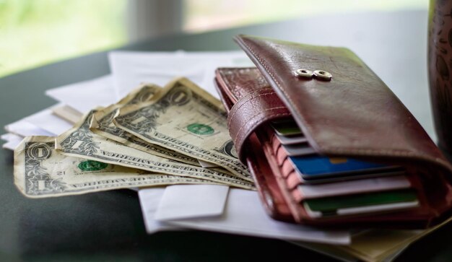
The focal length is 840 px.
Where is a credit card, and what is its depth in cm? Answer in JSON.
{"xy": [361, 203], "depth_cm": 60.3}
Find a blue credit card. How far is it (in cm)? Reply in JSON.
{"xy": [333, 167], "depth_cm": 61.1}
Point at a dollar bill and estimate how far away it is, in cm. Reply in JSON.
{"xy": [76, 172], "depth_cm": 69.4}
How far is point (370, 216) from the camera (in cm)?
60.9
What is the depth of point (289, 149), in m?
0.635
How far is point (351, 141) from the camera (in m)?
0.584
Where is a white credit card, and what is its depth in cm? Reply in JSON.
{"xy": [365, 208], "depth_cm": 60.1}
